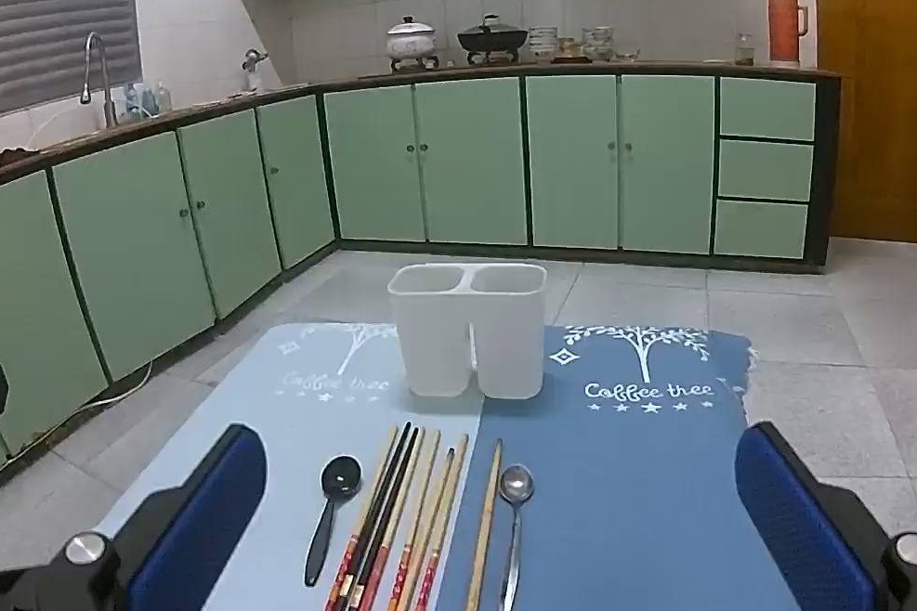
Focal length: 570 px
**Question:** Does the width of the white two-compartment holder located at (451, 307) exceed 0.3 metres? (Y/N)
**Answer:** N

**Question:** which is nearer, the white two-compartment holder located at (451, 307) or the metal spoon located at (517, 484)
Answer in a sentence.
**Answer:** The metal spoon is the nearer one.

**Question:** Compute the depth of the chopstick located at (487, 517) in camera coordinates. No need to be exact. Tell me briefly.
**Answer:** About 0.42 metres.

